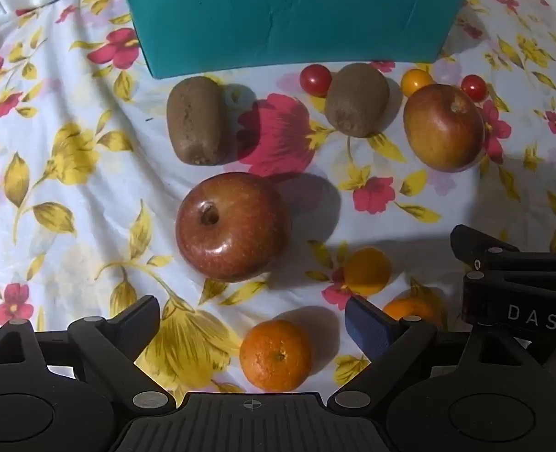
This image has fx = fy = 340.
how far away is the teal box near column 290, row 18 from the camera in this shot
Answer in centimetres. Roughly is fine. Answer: 23 centimetres
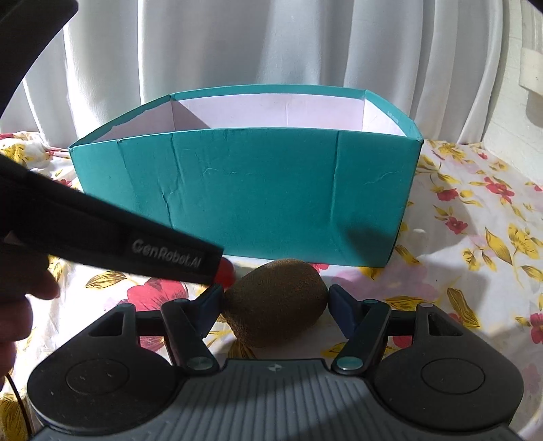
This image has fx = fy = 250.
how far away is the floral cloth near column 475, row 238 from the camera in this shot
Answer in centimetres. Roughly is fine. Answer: 21 centimetres
